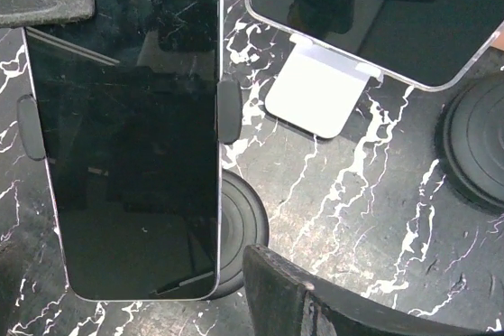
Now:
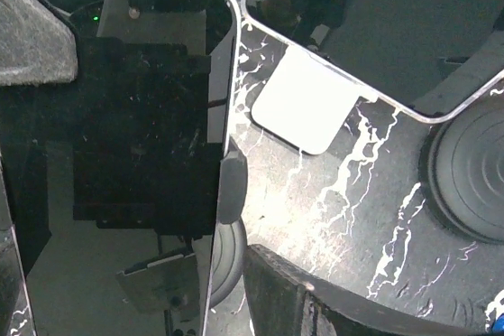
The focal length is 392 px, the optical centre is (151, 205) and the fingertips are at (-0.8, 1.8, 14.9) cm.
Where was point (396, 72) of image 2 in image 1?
[396, 44]
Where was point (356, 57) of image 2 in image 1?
[360, 38]
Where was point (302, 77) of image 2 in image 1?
[311, 69]
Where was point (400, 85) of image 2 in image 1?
[401, 57]
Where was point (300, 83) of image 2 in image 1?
[309, 75]
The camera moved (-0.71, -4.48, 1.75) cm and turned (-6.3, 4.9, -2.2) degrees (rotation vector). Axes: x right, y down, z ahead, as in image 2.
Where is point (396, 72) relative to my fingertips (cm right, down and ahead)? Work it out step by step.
Same point in image 1: (396, 44)
Lens distortion: small
Corrected for the turn = (396, 44) rotated by (6.3, -4.9, 2.2) degrees = (369, 10)
Disparity in y = 10 - 72 = -62 px
Pixels from centre = 10 - 205 = -195 px
Depth = (focal length * move down - pixels from centre * move ahead) / disparity = (392 * (-4.48) - (-195) * 1.75) / (-62) = (-1756.16 - (-341.25)) / (-62) = -1414.91 / (-62) = 22.8 cm
Right of the camera ~ 14.4 cm
Down from the camera ~ -7.8 cm
Offset = (right, down, depth) - fingertips = (14.4, -7.8, 22.8) - (-0.8, 1.8, 14.9) = (15.2, -9.6, 7.9) cm
Between the fingers? no
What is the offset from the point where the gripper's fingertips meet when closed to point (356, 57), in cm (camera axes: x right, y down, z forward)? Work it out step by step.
Same point in image 1: (360, 38)
Lens distortion: small
Corrected for the turn = (360, 38) rotated by (6.3, -4.9, 2.2) degrees = (335, 1)
Disparity in y = 1 - 57 = -56 px
Pixels from centre = 1 - 205 = -204 px
Depth = (focal length * move down - pixels from centre * move ahead) / disparity = (392 * (-4.48) - (-204) * 1.75) / (-56) = (-1756.16 - (-357)) / (-56) = -1399.16 / (-56) = 25.0 cm
Right of the camera = (x - centre x) * depth / focal length = (356 - 151) * 25.0 / 392 = 13.1 cm
Down from the camera = (y - centre y) * depth / focal length = (57 - 205) * 25.0 / 392 = -9.4 cm
Offset = (right, down, depth) - fingertips = (13.1, -9.4, 25.0) - (-0.8, 1.8, 14.9) = (13.9, -11.2, 10.1) cm
Between the fingers? no
